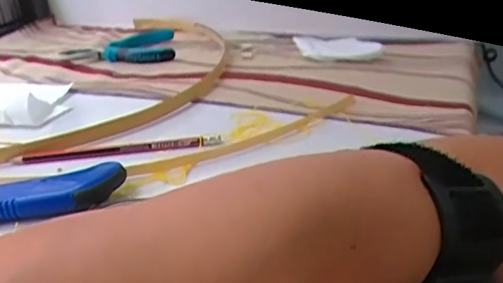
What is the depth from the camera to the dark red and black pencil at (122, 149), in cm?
40.0
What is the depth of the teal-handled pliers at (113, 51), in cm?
63.8
